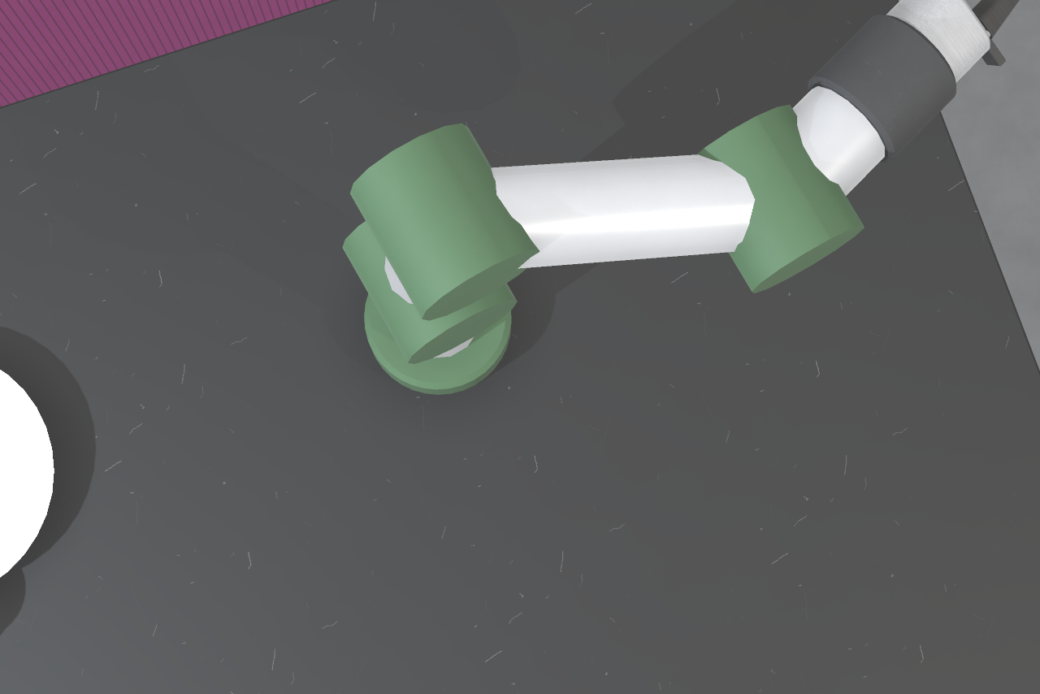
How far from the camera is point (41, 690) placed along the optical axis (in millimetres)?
1517

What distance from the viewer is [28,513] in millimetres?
1519

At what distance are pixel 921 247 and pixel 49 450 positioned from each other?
0.656 metres

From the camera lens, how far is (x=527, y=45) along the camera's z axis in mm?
1597

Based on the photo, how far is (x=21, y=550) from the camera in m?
1.499

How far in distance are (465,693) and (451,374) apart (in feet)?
0.754

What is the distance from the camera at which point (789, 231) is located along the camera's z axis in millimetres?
1276

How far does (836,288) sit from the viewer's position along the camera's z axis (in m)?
1.568

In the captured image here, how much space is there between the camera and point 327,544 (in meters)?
1.535

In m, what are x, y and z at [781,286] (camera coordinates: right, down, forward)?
(0.194, -0.045, 1.568)

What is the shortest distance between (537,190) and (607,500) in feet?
1.184

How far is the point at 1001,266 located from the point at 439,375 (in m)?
1.116

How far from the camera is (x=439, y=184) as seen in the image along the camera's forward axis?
1225 millimetres

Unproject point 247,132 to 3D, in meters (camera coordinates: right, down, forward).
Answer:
(-0.205, -0.161, 1.585)

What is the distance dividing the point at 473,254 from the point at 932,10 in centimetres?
33.8

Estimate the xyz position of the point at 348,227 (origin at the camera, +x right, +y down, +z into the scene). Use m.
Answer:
(-0.127, -0.089, 1.573)

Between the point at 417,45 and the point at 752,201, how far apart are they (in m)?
0.407

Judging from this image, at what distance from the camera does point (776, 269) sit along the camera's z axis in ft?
4.205
